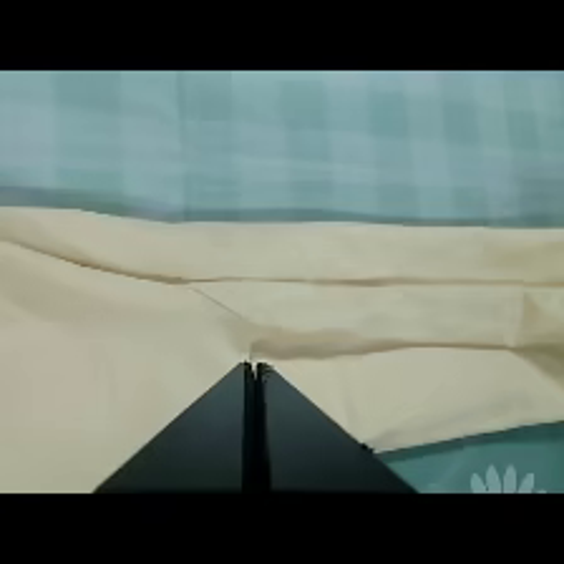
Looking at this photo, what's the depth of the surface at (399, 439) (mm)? Looks like 428 millimeters.
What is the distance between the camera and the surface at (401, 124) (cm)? About 48.8 centimeters from the camera.
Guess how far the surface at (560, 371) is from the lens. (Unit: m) Close to 0.508 meters.
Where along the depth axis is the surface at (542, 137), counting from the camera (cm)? Approximately 56.5 centimeters.
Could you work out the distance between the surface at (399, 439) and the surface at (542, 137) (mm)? Best guess: 329 millimeters.
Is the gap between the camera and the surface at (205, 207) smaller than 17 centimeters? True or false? False
